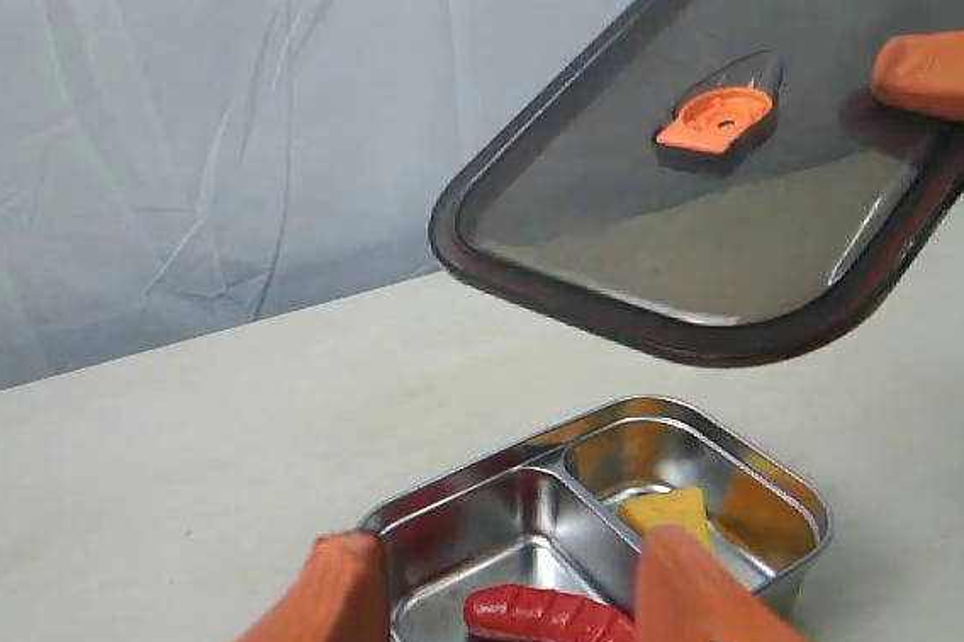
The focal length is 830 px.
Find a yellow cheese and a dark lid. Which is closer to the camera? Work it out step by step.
Yellow cheese: pixel (681, 508), depth: about 46.1 cm
Dark lid: pixel (706, 199), depth: about 19.8 cm
Comparison: 19.8 < 46.1
Closer to the camera: dark lid
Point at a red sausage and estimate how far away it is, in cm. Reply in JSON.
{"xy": [515, 612], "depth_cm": 41.9}
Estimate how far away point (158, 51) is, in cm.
64.0
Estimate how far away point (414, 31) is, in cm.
72.8
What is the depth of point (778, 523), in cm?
45.2
